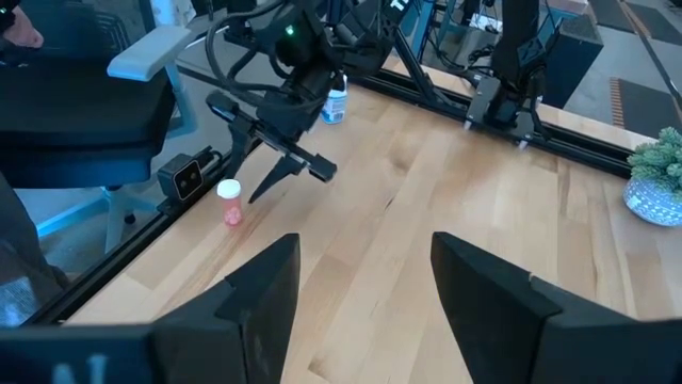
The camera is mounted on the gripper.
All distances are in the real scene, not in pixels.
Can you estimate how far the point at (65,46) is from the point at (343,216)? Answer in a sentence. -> The distance from the point at (343,216) to the point at (65,46) is 110.9 cm.
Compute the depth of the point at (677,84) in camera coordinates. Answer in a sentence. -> From where the picture was taken, the point at (677,84) is about 307.3 cm away.
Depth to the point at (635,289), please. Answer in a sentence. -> Along the camera's viewing axis, the point at (635,289) is 45.0 cm out.
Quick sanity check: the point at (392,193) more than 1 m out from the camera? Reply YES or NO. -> NO
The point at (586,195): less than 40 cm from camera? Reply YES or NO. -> NO
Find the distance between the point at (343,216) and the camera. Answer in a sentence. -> In this image, the depth of the point at (343,216) is roughly 48.1 cm.
